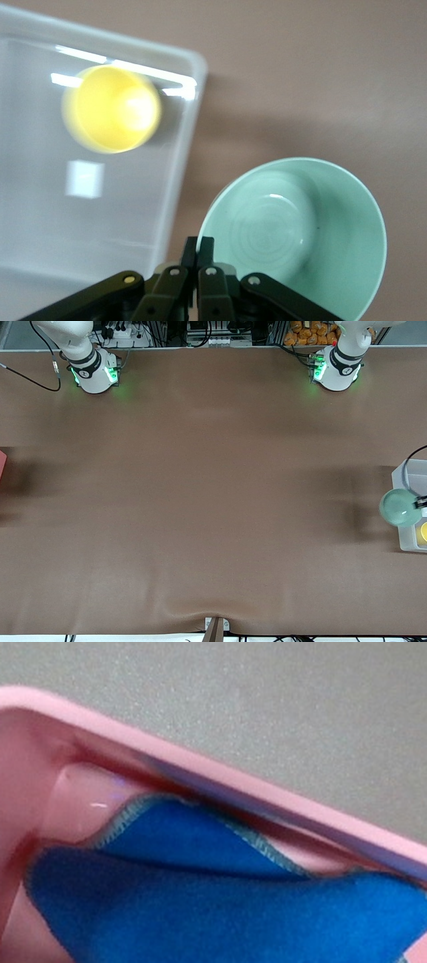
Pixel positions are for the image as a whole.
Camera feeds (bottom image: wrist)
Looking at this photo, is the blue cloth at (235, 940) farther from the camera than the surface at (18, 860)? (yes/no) No
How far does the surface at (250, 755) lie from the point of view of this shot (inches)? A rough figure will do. About 9 inches
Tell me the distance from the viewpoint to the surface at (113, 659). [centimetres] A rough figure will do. About 22 centimetres
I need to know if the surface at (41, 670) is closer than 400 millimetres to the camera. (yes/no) Yes
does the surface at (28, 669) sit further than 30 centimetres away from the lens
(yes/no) No
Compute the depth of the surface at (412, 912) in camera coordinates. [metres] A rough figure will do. About 0.20 metres
